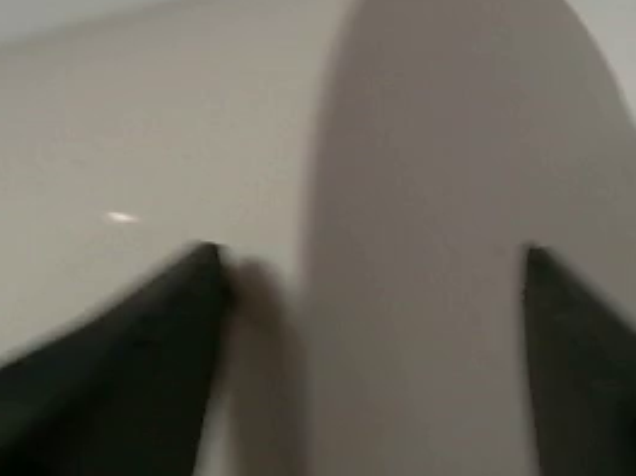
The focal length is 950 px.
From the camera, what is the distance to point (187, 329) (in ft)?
0.394

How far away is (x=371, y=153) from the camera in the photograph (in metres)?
0.171

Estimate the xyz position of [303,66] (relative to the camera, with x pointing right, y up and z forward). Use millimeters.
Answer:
(-2, 30, 165)

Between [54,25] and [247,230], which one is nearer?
[247,230]

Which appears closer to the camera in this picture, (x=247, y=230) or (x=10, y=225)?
(x=247, y=230)

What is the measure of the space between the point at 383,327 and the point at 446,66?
0.211 feet

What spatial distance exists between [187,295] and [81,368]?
2.8 cm

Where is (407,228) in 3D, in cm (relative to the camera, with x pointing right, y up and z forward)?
(1.7, 0.2, 18.0)

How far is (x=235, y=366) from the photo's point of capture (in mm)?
155

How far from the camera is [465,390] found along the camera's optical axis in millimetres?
193

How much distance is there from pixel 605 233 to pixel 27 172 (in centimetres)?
17.0

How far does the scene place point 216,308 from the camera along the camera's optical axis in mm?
137

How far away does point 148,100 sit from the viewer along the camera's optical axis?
18.4 cm

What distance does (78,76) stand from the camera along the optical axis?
0.202 meters

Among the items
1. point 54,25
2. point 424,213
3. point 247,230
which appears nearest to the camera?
point 247,230

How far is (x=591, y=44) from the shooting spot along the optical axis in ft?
0.964

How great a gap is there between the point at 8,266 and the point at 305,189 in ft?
0.218

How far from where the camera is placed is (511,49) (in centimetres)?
23.4

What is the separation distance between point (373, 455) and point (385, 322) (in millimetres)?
23

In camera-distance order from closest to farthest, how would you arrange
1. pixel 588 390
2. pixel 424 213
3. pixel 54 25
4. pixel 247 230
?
pixel 588 390
pixel 247 230
pixel 424 213
pixel 54 25

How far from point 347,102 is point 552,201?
9.9cm

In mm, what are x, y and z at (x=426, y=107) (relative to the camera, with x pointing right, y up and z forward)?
(22, 27, 192)

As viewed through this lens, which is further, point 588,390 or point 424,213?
point 424,213
